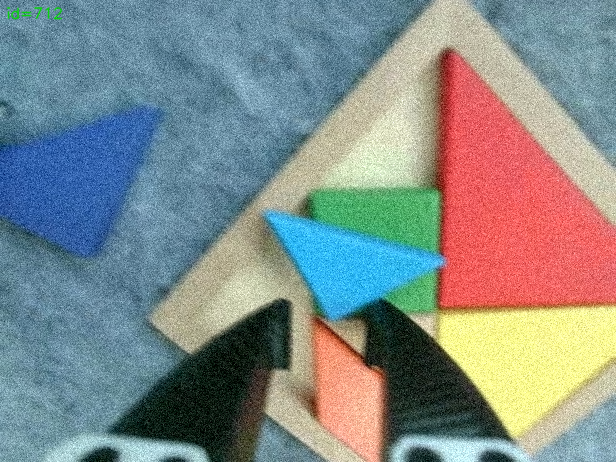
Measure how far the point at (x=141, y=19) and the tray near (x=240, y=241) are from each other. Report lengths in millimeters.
63 mm
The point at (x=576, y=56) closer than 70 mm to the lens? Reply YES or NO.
NO
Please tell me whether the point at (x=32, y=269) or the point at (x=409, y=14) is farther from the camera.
The point at (x=32, y=269)
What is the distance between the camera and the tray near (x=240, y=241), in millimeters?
120 mm
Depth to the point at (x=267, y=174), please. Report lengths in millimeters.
123 mm
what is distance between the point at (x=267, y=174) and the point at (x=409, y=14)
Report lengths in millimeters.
56 mm
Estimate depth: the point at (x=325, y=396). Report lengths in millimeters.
131 mm
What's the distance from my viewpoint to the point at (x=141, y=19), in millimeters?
113 mm
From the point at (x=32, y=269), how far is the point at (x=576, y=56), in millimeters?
166 mm
